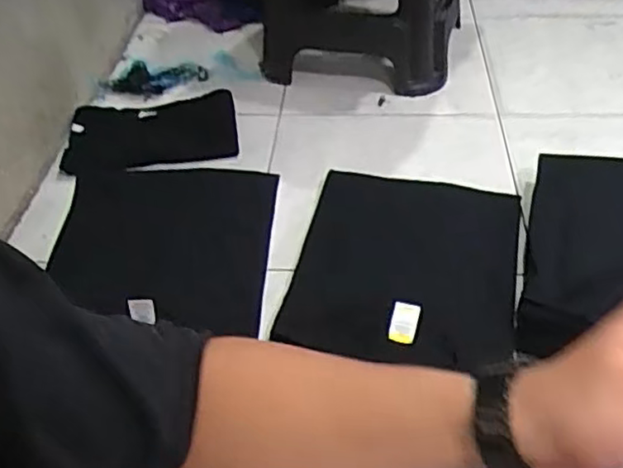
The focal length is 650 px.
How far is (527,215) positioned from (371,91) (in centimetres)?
52.1

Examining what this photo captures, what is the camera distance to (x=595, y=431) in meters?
0.270

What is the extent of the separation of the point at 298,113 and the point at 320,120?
2.13 inches

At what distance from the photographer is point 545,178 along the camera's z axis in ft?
3.307

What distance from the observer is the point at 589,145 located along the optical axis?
114.6 centimetres

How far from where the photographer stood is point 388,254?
0.968m

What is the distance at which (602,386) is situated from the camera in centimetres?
27.0

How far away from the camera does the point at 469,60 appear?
1.491 metres

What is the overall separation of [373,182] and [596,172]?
0.336 meters

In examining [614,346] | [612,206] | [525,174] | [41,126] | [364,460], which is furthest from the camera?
[41,126]

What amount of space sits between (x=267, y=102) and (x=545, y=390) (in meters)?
1.162

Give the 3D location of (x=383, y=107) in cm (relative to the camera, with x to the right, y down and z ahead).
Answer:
(14.9, -25.9, 134.0)

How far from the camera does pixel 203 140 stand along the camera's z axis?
1.302 m

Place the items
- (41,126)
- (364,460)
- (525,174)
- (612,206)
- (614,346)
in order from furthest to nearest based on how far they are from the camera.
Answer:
(41,126)
(525,174)
(612,206)
(364,460)
(614,346)

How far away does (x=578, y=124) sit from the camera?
1.201 metres

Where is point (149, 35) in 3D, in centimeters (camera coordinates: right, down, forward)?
(-45.3, -55.8, 182.9)

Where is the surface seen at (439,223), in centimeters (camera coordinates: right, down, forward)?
(19.0, -1.5, 96.9)

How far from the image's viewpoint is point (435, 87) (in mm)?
1369

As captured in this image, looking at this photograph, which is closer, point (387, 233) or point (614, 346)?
point (614, 346)

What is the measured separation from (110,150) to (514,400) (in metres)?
1.099

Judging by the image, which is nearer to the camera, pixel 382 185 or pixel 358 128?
pixel 382 185

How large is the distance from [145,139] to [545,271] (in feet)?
2.660

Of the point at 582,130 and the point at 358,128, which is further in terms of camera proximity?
the point at 358,128
